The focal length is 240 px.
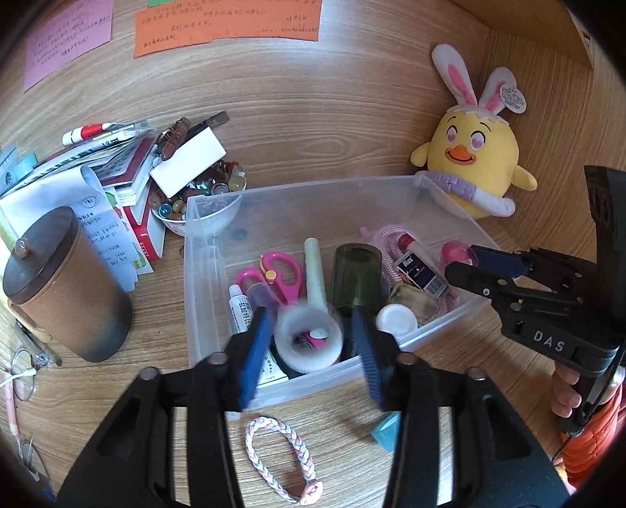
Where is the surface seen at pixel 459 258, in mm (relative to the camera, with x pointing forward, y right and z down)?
(164, 115, 4)

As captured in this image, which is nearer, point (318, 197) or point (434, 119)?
point (318, 197)

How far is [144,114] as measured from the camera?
0.614 feet

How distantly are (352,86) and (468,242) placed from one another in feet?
0.777

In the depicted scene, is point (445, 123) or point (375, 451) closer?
point (375, 451)

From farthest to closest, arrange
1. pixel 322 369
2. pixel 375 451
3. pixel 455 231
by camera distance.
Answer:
pixel 455 231
pixel 375 451
pixel 322 369

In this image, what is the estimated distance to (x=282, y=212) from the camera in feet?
0.729

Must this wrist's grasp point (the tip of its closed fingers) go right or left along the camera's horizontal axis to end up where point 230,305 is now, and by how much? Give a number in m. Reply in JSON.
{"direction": "left", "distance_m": 0.061}

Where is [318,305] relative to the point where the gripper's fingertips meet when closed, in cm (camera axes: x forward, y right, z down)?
(4.8, 0.4, 0.5)

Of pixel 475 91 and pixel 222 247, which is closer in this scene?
pixel 222 247

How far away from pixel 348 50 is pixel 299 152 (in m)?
0.156

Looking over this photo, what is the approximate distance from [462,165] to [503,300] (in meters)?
0.235

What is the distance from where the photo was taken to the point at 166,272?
8.57 inches

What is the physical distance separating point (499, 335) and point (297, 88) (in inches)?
14.44

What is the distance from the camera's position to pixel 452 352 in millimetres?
182

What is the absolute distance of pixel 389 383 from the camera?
0.067 meters

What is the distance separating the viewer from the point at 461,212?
213 millimetres

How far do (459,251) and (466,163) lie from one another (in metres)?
0.177

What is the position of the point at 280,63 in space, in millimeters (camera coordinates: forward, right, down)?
(208, -37, -215)

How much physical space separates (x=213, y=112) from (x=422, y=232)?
0.289 m

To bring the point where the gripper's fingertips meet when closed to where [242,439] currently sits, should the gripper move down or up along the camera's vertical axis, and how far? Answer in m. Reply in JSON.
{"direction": "down", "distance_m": 0.096}

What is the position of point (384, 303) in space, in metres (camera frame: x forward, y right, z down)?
(0.180, 0.056, 0.040)

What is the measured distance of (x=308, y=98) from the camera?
0.253 metres

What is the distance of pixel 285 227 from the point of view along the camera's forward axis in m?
0.237

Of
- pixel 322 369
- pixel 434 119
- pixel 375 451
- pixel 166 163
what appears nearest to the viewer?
pixel 322 369

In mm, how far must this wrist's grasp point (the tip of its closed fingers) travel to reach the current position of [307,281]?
74
